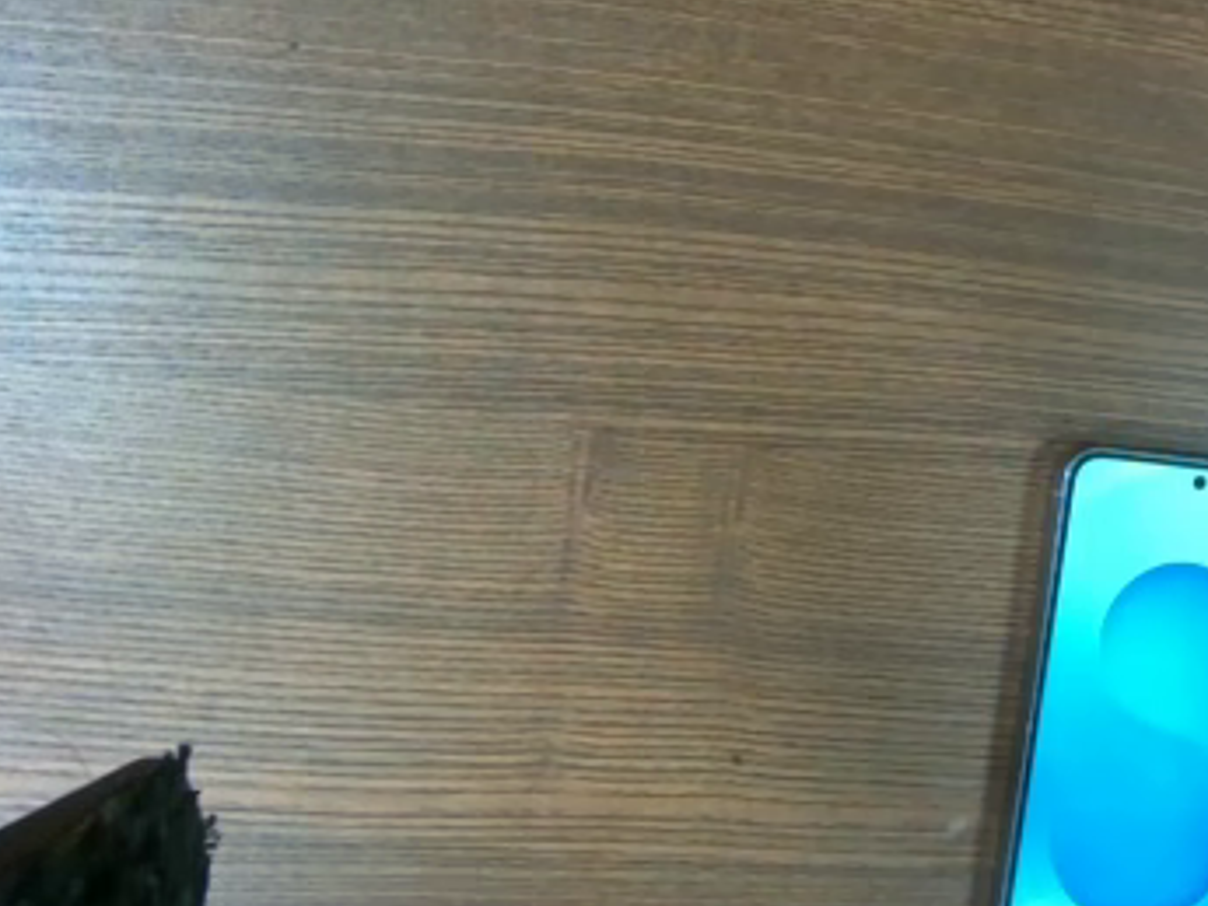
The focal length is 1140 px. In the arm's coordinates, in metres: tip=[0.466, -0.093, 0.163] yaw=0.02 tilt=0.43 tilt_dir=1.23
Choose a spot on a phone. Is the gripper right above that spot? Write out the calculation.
Phone: at (1188, 536)
Spot straight below the gripper: (634, 530)
Offset right in the image ~ 0.138 m
Offset up in the image ~ -0.003 m
Image right, in the arm's axes = (cos(yaw), sin(yaw)) = (cos(0.02), sin(0.02)) = (1.000, 0.020)
Image up, in the arm's axes = (-sin(yaw), cos(yaw)) = (-0.020, 1.000)
Move = offset right * image right + offset up * image up = 0.138 * (1.000, 0.020) + (-0.003) * (-0.020, 1.000) = (0.138, 0.000) m
Target = tip + move = (0.466, -0.093) + (0.138, 0.000) = (0.604, -0.093) m
Distance to move = sqrt(0.138**2 + 0.000**2) = 0.138 m
Lined up (within 0.02 m)? 0.138 >= 0.02, so no
